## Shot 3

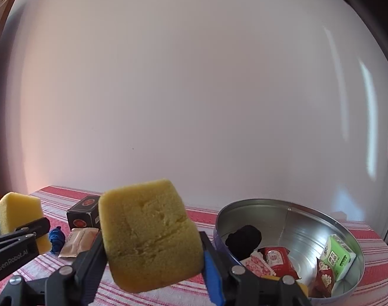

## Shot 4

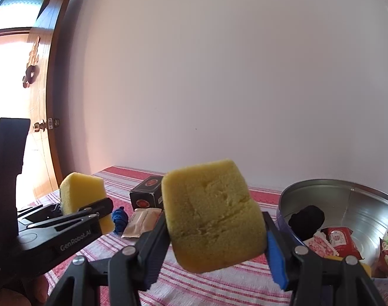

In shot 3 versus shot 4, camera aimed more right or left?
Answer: right
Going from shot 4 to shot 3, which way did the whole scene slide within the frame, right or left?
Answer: left
